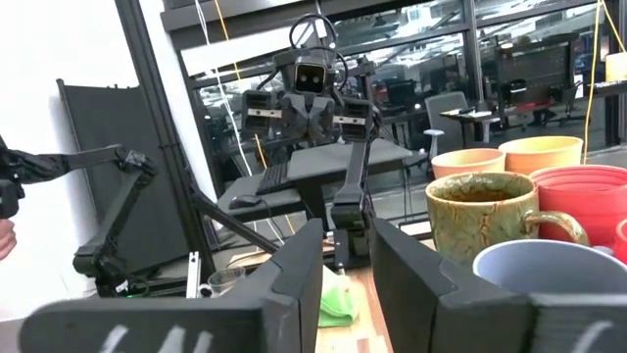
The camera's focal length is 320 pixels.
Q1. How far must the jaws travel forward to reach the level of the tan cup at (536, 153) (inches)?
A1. 10

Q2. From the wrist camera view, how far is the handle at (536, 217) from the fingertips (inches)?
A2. 9

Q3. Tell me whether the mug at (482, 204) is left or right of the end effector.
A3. right

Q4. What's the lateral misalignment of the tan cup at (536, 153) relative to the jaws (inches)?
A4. 10 right

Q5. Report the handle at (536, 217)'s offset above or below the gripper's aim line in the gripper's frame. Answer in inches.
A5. 3 down

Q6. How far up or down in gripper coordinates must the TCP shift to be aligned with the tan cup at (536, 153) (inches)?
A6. 2 down

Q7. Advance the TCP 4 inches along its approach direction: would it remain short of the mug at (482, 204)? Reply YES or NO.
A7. YES

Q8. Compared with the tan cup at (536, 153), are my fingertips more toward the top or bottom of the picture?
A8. bottom

